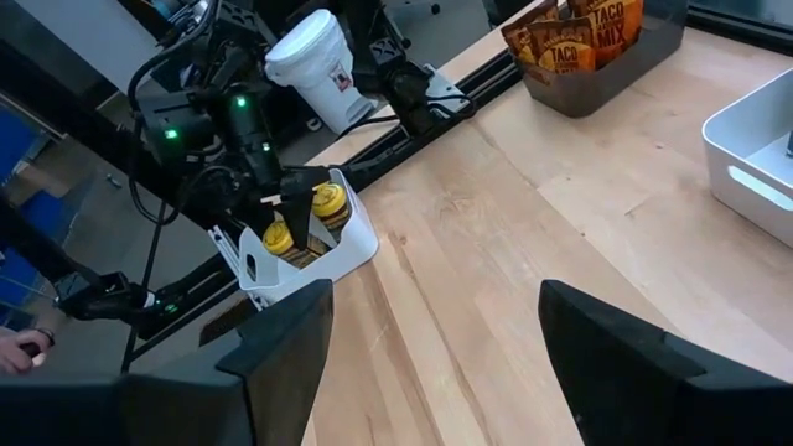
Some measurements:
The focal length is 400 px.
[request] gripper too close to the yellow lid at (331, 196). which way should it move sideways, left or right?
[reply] right
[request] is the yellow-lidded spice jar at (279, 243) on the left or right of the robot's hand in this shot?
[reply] left
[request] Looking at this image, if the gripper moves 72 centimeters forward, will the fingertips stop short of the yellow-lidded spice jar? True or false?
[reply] False
